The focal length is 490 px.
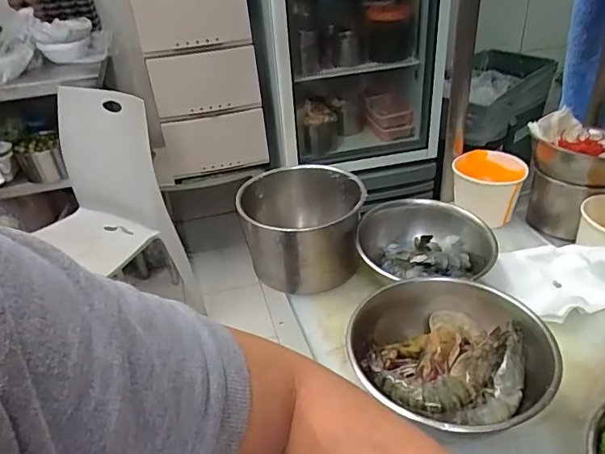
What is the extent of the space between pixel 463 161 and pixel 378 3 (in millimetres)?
1301

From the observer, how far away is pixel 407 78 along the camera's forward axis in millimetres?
1882

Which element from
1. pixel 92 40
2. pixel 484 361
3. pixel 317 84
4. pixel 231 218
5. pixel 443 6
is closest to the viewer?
pixel 484 361

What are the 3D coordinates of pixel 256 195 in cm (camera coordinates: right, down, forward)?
(-6.0, -4.0, 63.4)

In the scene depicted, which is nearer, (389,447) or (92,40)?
(389,447)

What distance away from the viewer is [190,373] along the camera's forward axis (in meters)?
0.200

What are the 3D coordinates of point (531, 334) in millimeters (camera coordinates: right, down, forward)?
(204, 95, 435)

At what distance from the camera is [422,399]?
1.297ft

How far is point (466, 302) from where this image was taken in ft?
1.586

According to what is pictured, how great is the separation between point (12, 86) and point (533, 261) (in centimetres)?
147.3

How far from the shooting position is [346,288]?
575 mm

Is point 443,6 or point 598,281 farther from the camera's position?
point 443,6

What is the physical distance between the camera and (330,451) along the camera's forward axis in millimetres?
239

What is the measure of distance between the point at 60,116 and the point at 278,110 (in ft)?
3.285

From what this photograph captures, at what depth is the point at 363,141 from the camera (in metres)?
1.929

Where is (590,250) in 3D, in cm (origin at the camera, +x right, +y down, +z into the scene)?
(32.2, 2.7, 54.7)

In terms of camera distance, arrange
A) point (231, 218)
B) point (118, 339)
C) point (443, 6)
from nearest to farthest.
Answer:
point (118, 339), point (443, 6), point (231, 218)

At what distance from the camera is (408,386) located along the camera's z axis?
1.333 feet

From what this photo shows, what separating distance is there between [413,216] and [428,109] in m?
1.356

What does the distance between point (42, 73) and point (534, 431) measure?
1583mm

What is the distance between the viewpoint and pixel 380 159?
6.024 ft

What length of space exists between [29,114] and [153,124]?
37.9cm
